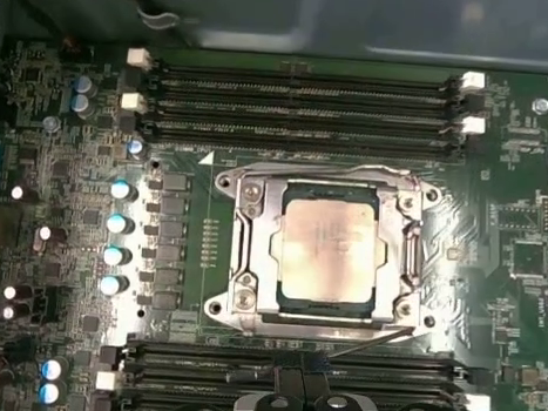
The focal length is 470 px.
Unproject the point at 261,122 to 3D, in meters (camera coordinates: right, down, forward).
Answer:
(-0.006, -0.038, 0.214)

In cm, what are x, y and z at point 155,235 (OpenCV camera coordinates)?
(-5.3, 1.3, 20.9)

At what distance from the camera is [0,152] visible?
0.212 m

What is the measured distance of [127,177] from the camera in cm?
21.3

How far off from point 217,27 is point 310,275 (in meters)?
0.120

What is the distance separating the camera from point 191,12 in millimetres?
199

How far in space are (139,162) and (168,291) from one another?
60mm

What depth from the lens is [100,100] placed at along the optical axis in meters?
0.217

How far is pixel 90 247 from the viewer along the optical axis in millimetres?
209

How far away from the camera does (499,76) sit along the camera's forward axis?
0.732ft

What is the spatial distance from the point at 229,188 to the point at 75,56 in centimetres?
9.8

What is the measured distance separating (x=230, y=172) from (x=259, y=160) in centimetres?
1.5

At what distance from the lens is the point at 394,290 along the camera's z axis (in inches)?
7.98

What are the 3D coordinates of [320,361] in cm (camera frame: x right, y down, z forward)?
(2.0, 6.8, 20.4)

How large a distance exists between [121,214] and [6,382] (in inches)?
3.38

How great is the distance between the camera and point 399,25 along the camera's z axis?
194mm

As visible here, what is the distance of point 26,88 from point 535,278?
254mm

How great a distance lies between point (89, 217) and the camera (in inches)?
8.25
